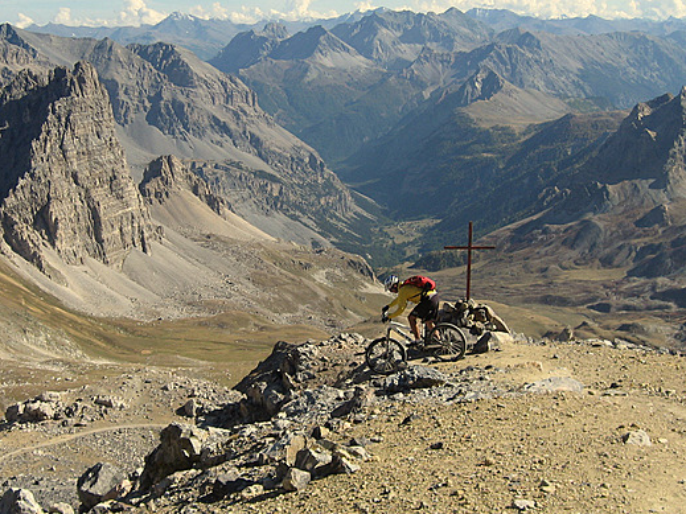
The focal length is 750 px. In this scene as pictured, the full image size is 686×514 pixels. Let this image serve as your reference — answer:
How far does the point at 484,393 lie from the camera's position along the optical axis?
29.6 meters

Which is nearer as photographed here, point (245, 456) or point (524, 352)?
point (245, 456)

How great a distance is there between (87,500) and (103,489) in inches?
32.4

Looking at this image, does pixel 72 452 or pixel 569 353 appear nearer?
pixel 569 353

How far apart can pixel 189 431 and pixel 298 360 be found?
450 inches

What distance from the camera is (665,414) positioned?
27.8 metres

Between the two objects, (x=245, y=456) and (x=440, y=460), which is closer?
(x=440, y=460)

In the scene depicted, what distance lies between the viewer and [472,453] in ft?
78.6

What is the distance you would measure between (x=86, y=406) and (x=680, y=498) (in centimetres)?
4902

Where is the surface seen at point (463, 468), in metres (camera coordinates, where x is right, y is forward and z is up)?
(3.65, 22.98, -6.43)

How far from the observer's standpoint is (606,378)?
33.0 metres

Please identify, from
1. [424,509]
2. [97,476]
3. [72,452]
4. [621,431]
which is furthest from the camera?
[72,452]

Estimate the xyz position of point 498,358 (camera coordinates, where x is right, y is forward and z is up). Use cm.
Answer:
(717, 3483, -471)

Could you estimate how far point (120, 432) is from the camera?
2233 inches

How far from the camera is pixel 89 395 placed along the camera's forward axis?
208 ft

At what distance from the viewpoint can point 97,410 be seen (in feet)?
196

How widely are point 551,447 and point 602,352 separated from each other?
51.0 ft

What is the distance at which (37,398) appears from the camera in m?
64.6

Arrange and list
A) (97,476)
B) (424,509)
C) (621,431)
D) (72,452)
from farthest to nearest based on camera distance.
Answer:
1. (72,452)
2. (97,476)
3. (621,431)
4. (424,509)

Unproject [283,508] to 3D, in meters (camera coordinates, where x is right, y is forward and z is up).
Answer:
(-1.77, 22.43, -7.47)

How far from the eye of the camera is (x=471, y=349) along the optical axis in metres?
36.2

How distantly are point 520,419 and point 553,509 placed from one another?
6.42 metres

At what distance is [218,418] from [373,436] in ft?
78.0
